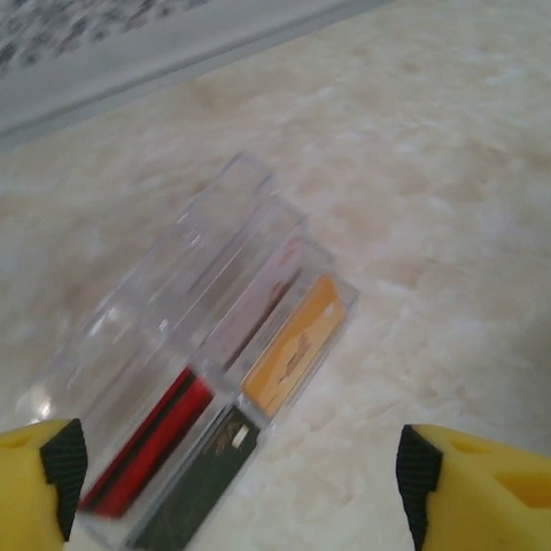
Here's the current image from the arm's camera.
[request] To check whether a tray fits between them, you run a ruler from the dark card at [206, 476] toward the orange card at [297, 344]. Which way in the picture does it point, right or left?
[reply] right
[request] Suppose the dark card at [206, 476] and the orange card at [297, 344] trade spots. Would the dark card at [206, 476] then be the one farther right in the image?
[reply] yes
